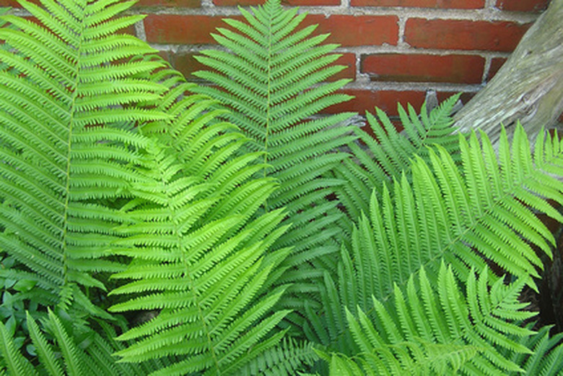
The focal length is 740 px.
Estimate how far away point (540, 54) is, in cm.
110.8
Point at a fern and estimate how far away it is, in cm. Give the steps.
Position in the image: (197, 245)
Edge pixels: (177, 74), (208, 373)
Size in pixels = √((208 − 177)² + (373 − 74)²) = 301 px
Physical size ≈ 38.5 cm
Distance from the camera = focal length × physical size / size in pixels = 740 × 38.5 / 301 = 94.7 cm
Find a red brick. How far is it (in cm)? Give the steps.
Position in the image: (464, 34)
Edge pixels: (405, 32), (522, 35)
Size in pixels = √((522 − 405)² + (35 − 32)²) = 117 px
Physical size ≈ 19.5 cm
Distance from the camera = focal length × physical size / size in pixels = 740 × 19.5 / 117 = 123.3 cm
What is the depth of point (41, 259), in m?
1.013
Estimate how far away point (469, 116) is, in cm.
116.5
